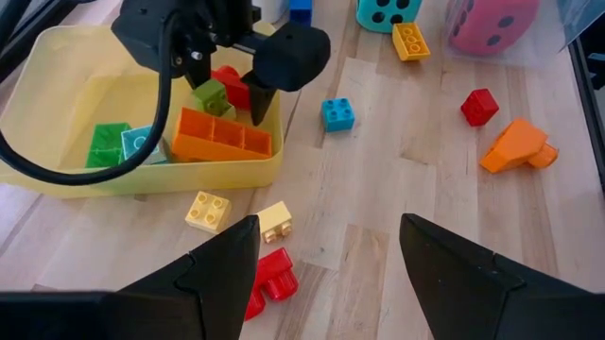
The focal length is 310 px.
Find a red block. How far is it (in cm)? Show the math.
Pixel: (479, 108)
Endpoints: (470, 95), (487, 120)
Apparent size = √((487 - 470)² + (120 - 95)²) = 30 px
Real size ≈ 3.6 cm
Depth = focal length · real size / apparent size = 310 · 3.6 / 30 = 37.2 cm
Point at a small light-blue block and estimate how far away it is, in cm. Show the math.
Pixel: (337, 110)
Endpoints: (322, 116), (353, 113)
Apparent size = √((353 - 322)² + (116 - 113)²) = 31 px
Real size ≈ 3.5 cm
Depth = focal length · real size / apparent size = 310 · 3.5 / 31 = 35.0 cm
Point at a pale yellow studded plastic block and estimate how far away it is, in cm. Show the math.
Pixel: (206, 217)
Endpoints: (191, 206), (227, 218)
Apparent size = √((227 - 191)² + (218 - 206)²) = 38 px
Real size ≈ 3.6 cm
Depth = focal length · real size / apparent size = 310 · 3.6 / 38 = 29.4 cm
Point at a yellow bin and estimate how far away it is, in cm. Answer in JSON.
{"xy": [85, 88], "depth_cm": 37.9}
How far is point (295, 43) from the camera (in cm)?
22.6
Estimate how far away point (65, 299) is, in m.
0.034
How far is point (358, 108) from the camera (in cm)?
38.3
